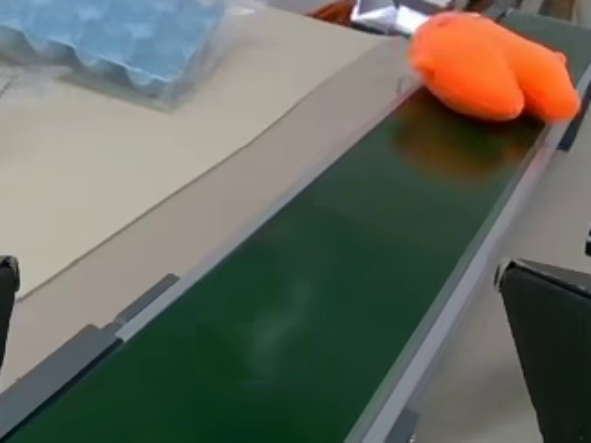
Q: What's the distance to the point at column 70, row 152 from the camera position? Reply in plain English.
A: It's 482mm away.
Q: Out of the point at column 444, row 285 and the point at column 383, row 436, which is closer in? Reply in plain English.
A: It looks like the point at column 383, row 436 is nearer.
Q: Estimate the distance from the camera to the point at column 2, row 55. Reply in plain English.
A: 593mm or so.
Q: whats closer to the camera the point at column 121, row 245 or the point at column 279, row 312
Reply in plain English.
A: The point at column 279, row 312, by the look of it.
Q: Camera distance of the point at column 126, row 423? Reply in plain English.
A: Looks like 208mm.
